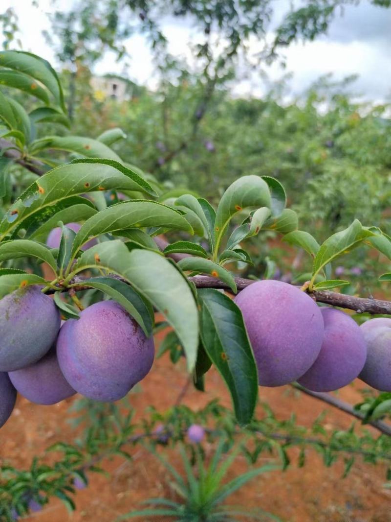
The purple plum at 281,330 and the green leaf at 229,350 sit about 38 mm from each other.
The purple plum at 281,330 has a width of 39 mm.
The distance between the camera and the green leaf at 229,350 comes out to 268 mm.
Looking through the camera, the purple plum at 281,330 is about 293 mm away.
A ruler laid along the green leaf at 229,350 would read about 64 mm.
